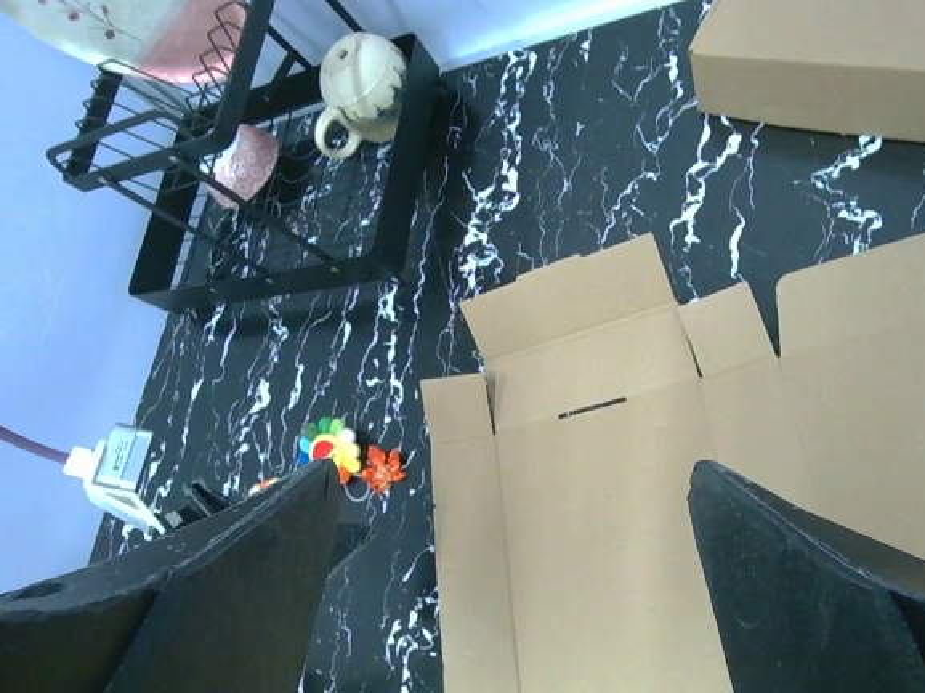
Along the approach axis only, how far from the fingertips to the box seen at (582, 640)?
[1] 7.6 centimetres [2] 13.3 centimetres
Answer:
[1] 7.6 centimetres
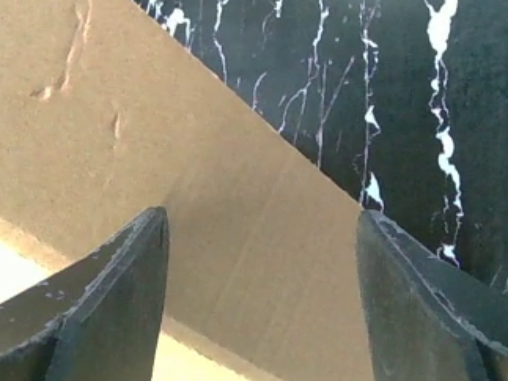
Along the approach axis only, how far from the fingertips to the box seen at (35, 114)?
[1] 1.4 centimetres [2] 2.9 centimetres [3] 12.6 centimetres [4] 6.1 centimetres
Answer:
[1] 1.4 centimetres
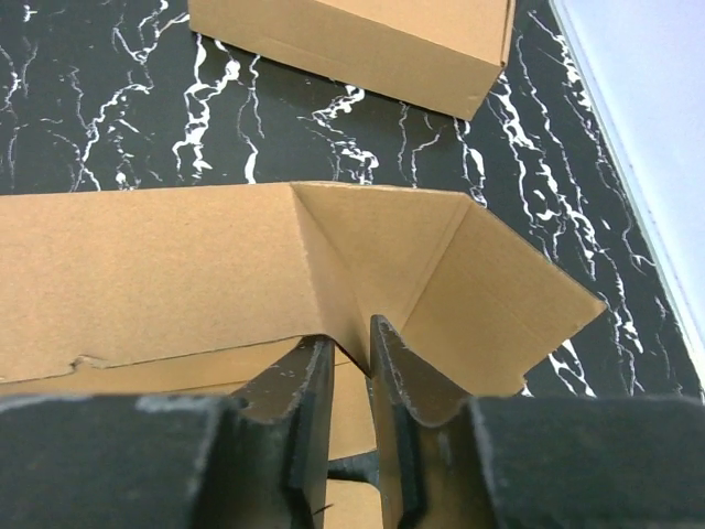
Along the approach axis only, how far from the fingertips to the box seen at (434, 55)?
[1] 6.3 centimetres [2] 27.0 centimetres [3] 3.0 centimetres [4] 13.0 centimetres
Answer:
[2] 27.0 centimetres
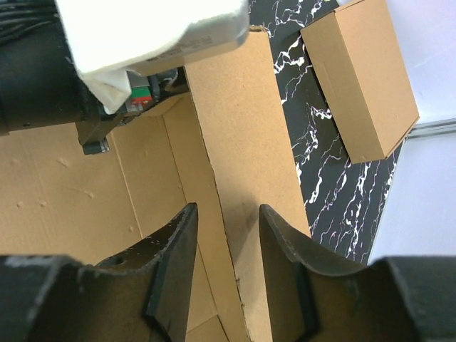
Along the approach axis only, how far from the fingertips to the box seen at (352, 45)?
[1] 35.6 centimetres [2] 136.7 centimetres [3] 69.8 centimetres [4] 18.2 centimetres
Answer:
[1] 35.6 centimetres
